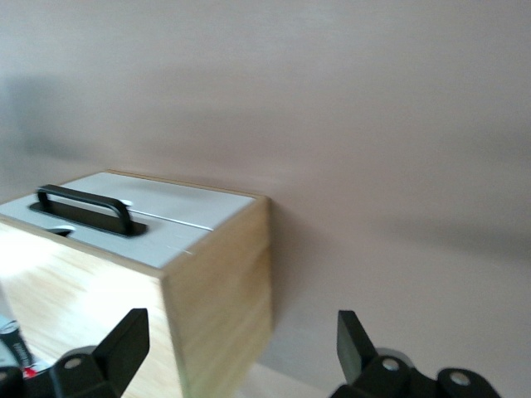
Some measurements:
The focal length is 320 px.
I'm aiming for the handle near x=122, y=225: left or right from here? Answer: Left.
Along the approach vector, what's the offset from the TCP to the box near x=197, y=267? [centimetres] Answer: 15.9 cm.
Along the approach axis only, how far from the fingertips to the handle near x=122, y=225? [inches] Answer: 7.4 in.
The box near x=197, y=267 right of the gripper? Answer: No.
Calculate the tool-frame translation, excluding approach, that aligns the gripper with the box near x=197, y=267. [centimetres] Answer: 5.8 cm left; 2.6 cm down.
